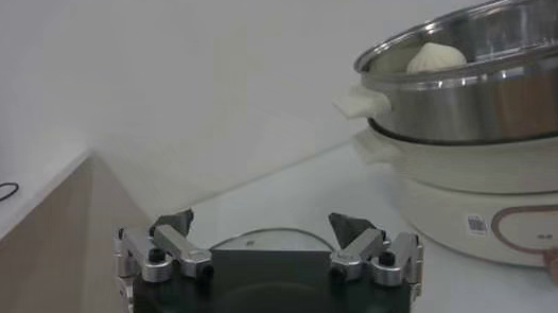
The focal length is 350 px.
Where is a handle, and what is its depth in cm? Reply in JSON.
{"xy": [364, 102], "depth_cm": 38.6}
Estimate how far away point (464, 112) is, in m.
0.309
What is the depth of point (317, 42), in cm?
69.2
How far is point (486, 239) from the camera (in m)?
0.350
